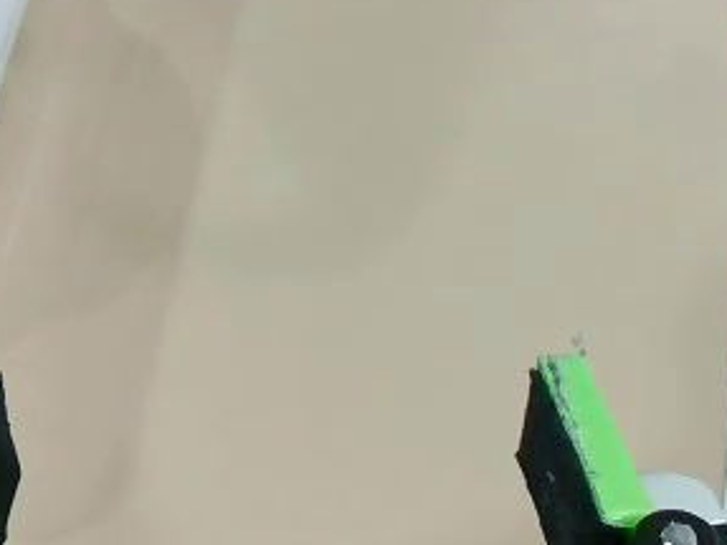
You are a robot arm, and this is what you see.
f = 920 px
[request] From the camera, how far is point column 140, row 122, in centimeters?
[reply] About 42.4 centimeters.
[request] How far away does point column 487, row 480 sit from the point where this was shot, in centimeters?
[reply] About 39.1 centimeters.
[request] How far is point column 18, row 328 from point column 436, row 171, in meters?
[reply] 0.206 meters or so.
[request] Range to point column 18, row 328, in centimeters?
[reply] 39.2 centimeters.
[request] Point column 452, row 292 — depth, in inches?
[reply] I'd say 16.3 inches.
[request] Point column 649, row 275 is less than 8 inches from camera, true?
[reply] no
